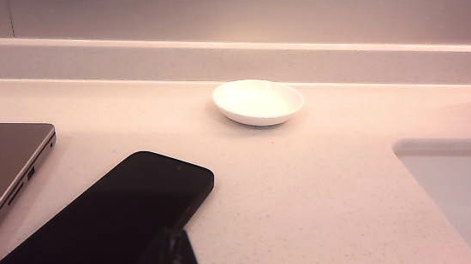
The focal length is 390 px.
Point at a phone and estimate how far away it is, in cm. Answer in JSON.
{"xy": [87, 249], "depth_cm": 24.3}
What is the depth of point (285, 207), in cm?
30.2
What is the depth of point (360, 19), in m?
0.522
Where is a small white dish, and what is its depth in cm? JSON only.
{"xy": [256, 102], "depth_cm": 46.5}
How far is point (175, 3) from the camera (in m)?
0.508
